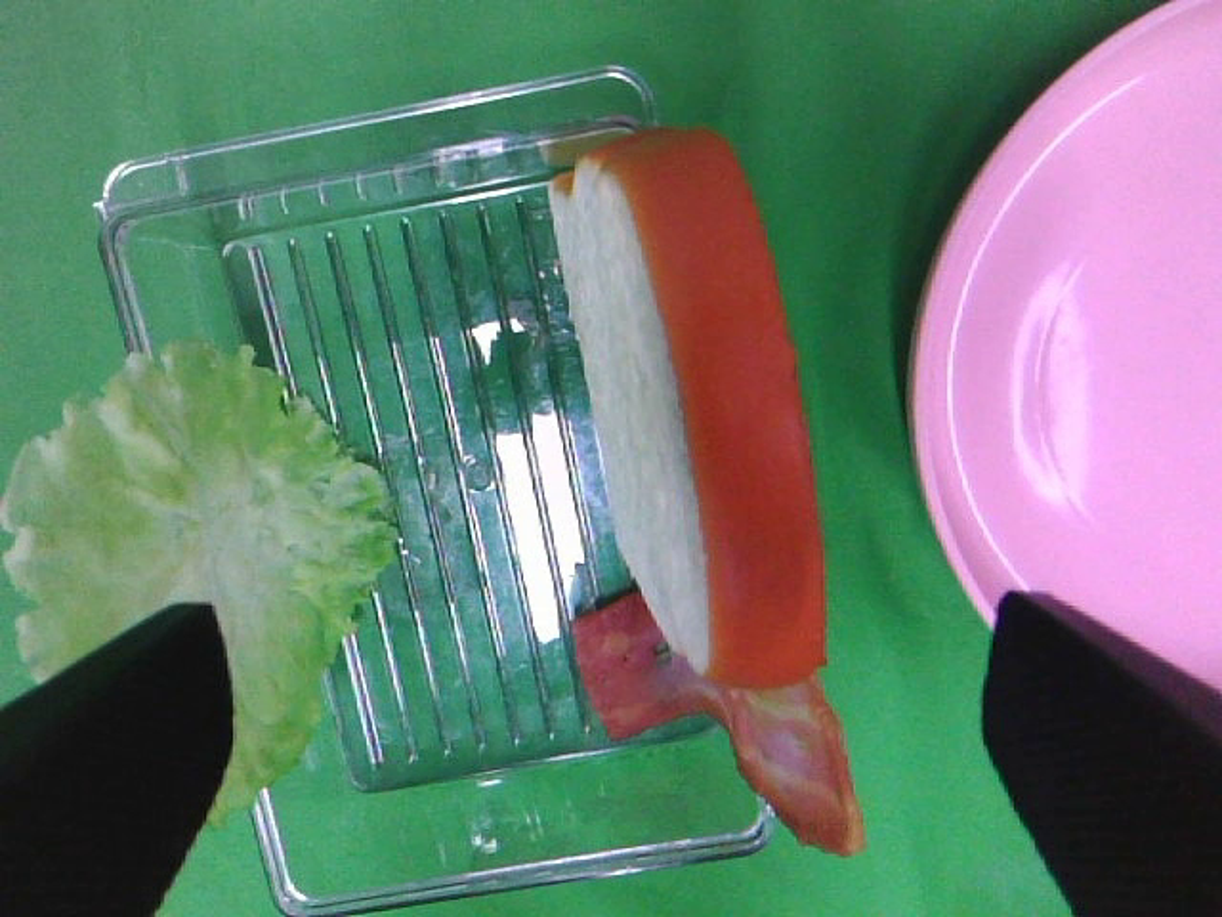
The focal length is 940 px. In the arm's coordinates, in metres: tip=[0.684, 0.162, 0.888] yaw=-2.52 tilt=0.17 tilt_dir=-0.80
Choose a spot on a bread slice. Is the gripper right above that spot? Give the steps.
Bread slice: at (673, 285)
Where the gripper would land: (611, 445)
Offset right in the image ≈ 0.008 m
Offset up in the image ≈ 0.047 m
Image right, in the arm's axes = (cos(yaw), sin(yaw)) = (cos(-2.52), sin(-2.52)) = (-0.813, -0.582)
Image up, in the arm's axes = (-sin(yaw), cos(yaw)) = (0.582, -0.813)
Move = offset right · image right + offset up · image up = 0.008 · (-0.813, -0.582) + 0.047 · (0.582, -0.813) = (0.021, -0.043) m
Target = tip + move = (0.684, 0.162) + (0.021, -0.043) = (0.705, 0.119) m
Length of the move = √(0.021² + (-0.043)²) = 0.048 m
Lined up (within 0.02 m)? 0.048 ≥ 0.02, so no
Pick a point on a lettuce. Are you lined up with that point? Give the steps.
Lettuce: at (197, 486)
Where the gripper would land: (611, 445)
Offset right in the image ≈ -0.102 m
Offset up in the image ≈ -0.009 m
Image right, in the arm's axes = (cos(yaw), sin(yaw)) = (cos(-2.52), sin(-2.52)) = (-0.813, -0.582)
Image up, in the arm's axes = (-sin(yaw), cos(yaw)) = (0.582, -0.813)
Move = offset right · image right + offset up · image up = -0.102 · (-0.813, -0.582) + (-0.009) · (0.582, -0.813) = (0.078, 0.067) m
Target = tip + move = (0.684, 0.162) + (0.078, 0.067) = (0.762, 0.229) m
Length of the move = √(0.078² + 0.067²) = 0.103 m
Lined up (within 0.02 m)? 0.103 ≥ 0.02, so no
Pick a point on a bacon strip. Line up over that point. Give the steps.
Bacon strip: at (787, 736)
Where the gripper would land: (611, 445)
Offset right in the image ≈ 0.039 m
Offset up in the image ≈ -0.052 m
Image right, in the arm's axes = (cos(yaw), sin(yaw)) = (cos(-2.52), sin(-2.52)) = (-0.813, -0.582)
Image up, in the arm's axes = (-sin(yaw), cos(yaw)) = (0.582, -0.813)
Move = offset right · image right + offset up · image up = 0.039 · (-0.813, -0.582) + (-0.052) · (0.582, -0.813) = (-0.062, 0.020) m
Target = tip + move = (0.684, 0.162) + (-0.062, 0.020) = (0.622, 0.182) m
Length of the move = √((-0.062)² + 0.020²) = 0.065 m
Lined up to begin with (within 0.02 m)? 0.065 ≥ 0.02, so no
